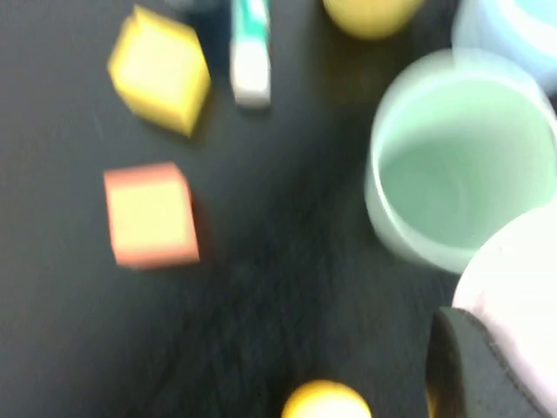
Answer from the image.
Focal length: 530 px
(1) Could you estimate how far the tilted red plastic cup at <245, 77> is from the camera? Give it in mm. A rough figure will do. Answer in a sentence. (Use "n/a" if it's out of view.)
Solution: n/a
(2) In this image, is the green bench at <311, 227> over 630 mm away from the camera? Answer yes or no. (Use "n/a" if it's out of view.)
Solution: n/a
